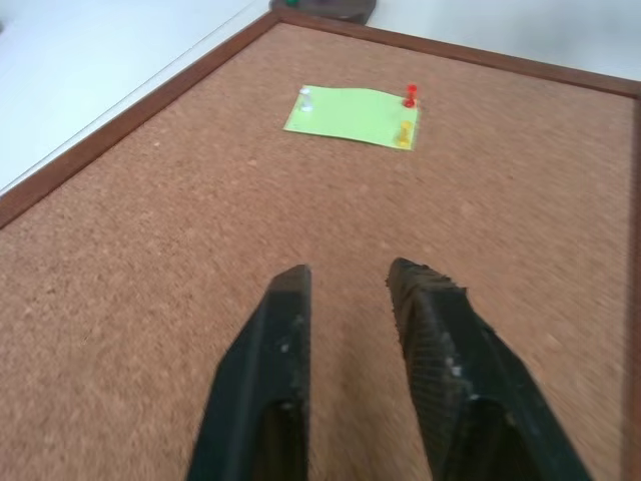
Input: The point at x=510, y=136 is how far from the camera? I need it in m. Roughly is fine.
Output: 0.22 m
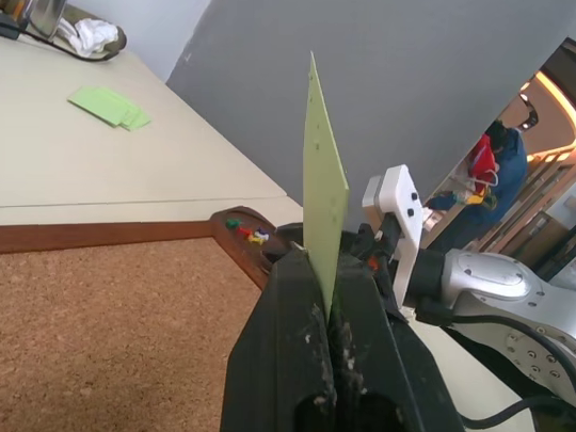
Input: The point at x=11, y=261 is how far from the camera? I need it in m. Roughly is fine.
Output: 0.19 m
